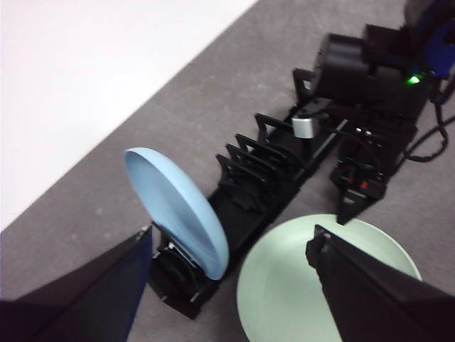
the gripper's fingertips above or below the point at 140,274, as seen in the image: above
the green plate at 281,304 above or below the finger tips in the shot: below
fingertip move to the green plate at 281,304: right 0.060 meters, down 0.222 meters, forward 0.202 meters
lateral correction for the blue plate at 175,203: left
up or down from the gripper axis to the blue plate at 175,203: down
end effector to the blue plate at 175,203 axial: 0.302 meters
